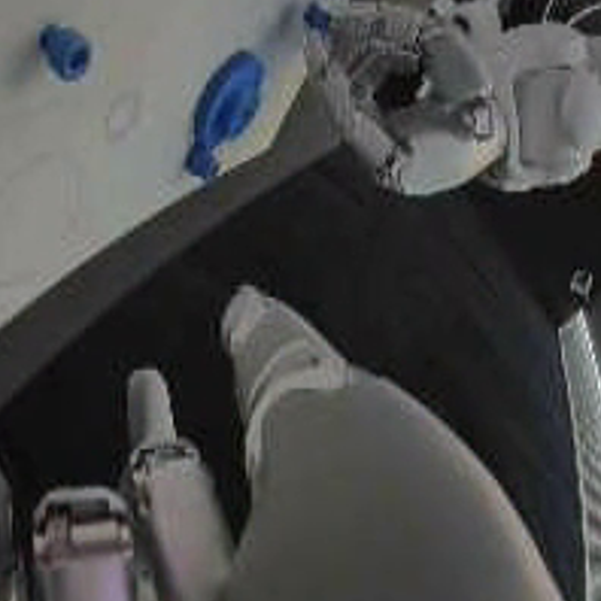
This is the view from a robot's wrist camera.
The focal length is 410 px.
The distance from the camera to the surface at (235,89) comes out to 10.6 inches.
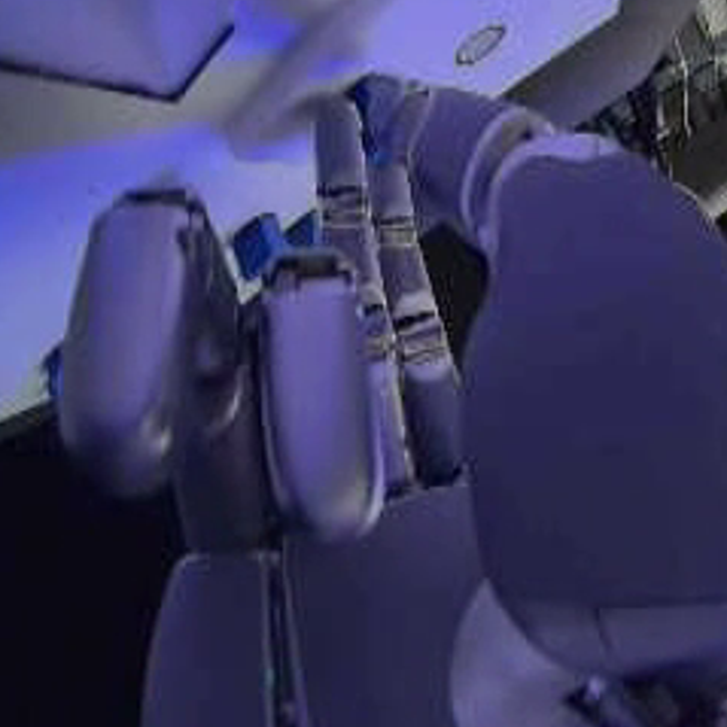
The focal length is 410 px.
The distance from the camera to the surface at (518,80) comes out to 8.1 inches.
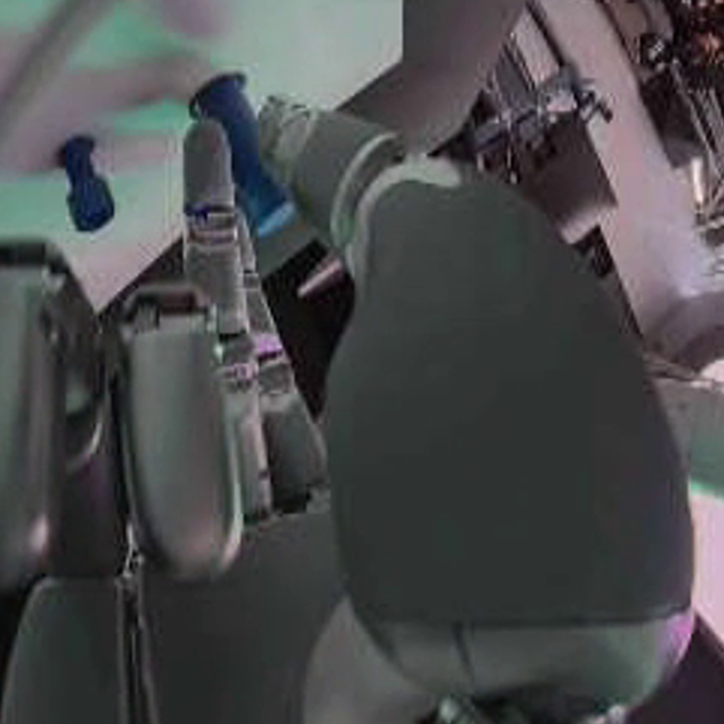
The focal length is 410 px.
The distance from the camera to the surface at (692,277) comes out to 103.9 inches.
